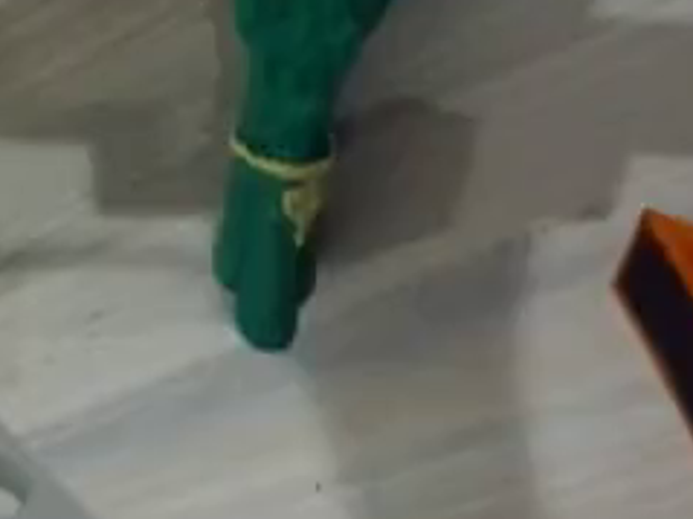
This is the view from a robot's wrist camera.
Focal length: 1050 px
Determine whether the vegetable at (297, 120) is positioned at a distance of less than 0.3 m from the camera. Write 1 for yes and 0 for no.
1
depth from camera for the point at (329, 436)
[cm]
around 28.5 cm
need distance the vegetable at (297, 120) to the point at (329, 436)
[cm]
around 10.6 cm
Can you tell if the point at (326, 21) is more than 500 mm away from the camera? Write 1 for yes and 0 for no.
0
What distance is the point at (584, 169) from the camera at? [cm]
around 25.6 cm
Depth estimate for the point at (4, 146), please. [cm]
around 22.5 cm
